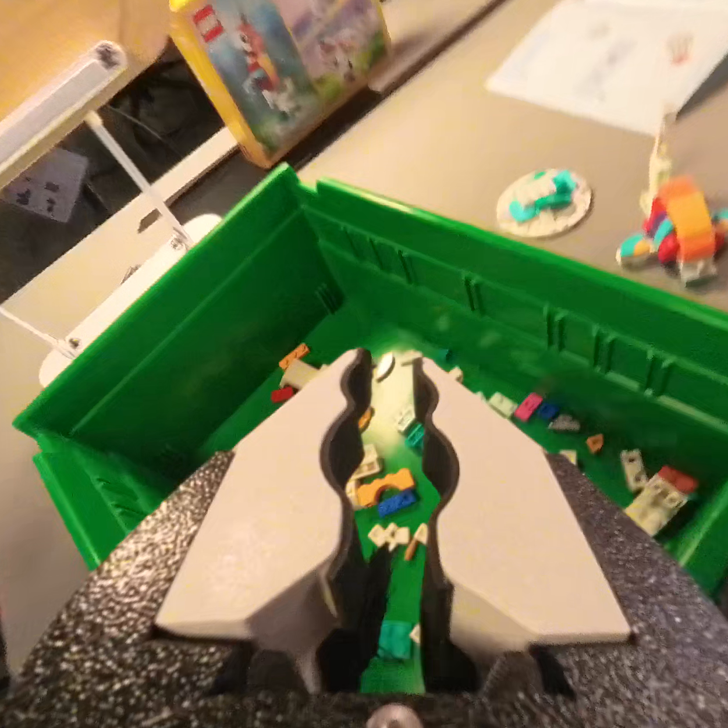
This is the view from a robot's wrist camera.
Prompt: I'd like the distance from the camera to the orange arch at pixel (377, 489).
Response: It's 259 millimeters away.

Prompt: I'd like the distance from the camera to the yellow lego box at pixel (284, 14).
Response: It's 458 millimeters away.

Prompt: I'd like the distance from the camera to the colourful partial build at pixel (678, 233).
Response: It's 267 millimeters away.

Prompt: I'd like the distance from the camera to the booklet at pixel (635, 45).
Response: It's 390 millimeters away.

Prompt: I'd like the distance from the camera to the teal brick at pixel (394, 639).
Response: It's 215 millimeters away.

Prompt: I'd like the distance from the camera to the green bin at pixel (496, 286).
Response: It's 221 millimeters away.

